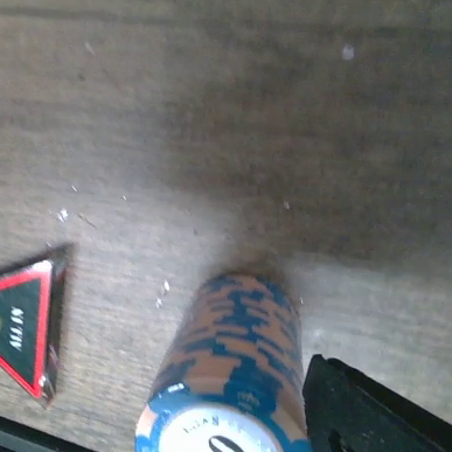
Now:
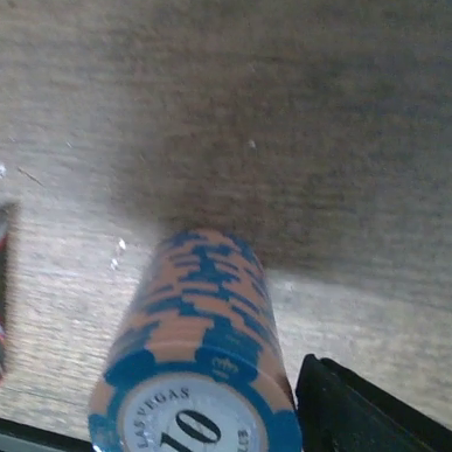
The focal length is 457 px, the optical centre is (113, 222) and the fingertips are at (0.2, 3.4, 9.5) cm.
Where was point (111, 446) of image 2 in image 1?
out of view
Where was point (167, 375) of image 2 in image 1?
[201, 405]
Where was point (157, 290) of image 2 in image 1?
[194, 331]
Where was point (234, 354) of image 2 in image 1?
[256, 389]
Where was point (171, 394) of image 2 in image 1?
[204, 421]
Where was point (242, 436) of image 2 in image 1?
out of view
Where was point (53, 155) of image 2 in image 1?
[109, 205]
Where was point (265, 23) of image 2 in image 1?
[301, 103]
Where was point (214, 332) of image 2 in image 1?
[240, 370]
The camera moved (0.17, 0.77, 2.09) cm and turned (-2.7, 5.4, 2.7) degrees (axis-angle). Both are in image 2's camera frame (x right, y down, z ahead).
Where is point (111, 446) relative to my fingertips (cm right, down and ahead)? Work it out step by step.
Same point in image 1: out of view, so can't triangulate
Depth by eye ~ 8.9 cm
Right of the camera = (x - centre x) * depth / focal length = (111 - 113) * 8.9 / 457 = 0.0 cm
Down from the camera = (y - centre y) * depth / focal length = (446 - 222) * 8.9 / 457 = 4.4 cm
Offset = (right, down, depth) - fingertips = (0.0, 4.4, 8.9) - (0.2, 3.4, 9.5) = (-0.2, 1.0, -0.6) cm
Between the fingers? yes
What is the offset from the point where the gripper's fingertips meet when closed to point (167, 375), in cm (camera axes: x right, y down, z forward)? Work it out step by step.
Same point in image 1: (201, 405)
Lens distortion: small
With the camera's turn undone = (201, 405) rotated by (2.7, -5.4, -2.7) degrees = (164, 375)
Shift in x = 164 - 167 = -3 px, too small to triangulate
Depth by eye ~ 8.2 cm
Right of the camera = (x - centre x) * depth / focal length = (167 - 113) * 8.2 / 457 = 1.0 cm
Down from the camera = (y - centre y) * depth / focal length = (375 - 222) * 8.2 / 457 = 2.7 cm
Offset = (right, down, depth) - fingertips = (1.0, 2.7, 8.2) - (0.2, 3.4, 9.5) = (0.8, -0.7, -1.3) cm
Between the fingers? maybe
